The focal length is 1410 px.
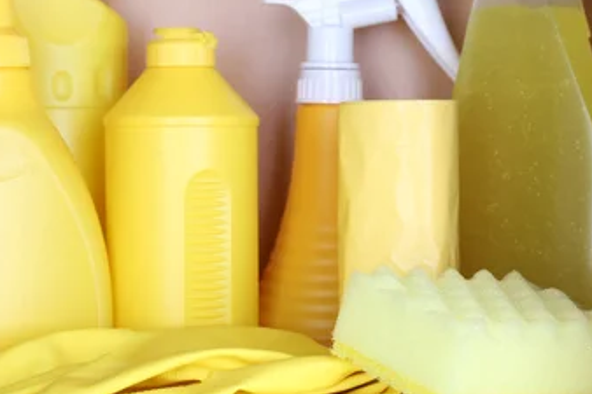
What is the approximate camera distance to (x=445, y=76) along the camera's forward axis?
3.06 ft

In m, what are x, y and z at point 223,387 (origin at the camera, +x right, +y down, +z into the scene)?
(-0.03, 0.09, 0.67)

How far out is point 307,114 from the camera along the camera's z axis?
864 mm

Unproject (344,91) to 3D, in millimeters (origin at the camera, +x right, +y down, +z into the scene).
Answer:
(29, -64, 859)

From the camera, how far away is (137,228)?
0.81 m

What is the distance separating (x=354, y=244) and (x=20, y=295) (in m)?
0.18

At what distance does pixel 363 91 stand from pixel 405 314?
30cm

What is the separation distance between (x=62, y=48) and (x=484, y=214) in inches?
10.7

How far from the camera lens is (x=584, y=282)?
803mm

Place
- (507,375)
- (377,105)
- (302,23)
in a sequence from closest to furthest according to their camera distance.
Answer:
(507,375), (377,105), (302,23)

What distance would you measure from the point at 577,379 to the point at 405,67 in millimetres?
326

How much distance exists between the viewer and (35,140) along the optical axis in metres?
0.76

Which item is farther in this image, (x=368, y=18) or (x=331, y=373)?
(x=368, y=18)

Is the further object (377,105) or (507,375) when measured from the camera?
(377,105)

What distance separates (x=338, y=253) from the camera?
0.80 meters

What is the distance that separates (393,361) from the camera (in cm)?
67

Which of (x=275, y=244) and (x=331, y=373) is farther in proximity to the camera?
(x=275, y=244)

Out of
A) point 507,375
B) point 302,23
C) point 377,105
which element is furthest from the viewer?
point 302,23

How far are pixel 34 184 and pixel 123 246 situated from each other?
0.26 feet

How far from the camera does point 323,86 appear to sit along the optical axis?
0.86 meters

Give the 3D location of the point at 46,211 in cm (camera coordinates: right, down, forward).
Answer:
(-14, 1, 76)

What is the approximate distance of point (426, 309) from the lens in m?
0.66

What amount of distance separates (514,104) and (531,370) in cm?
23
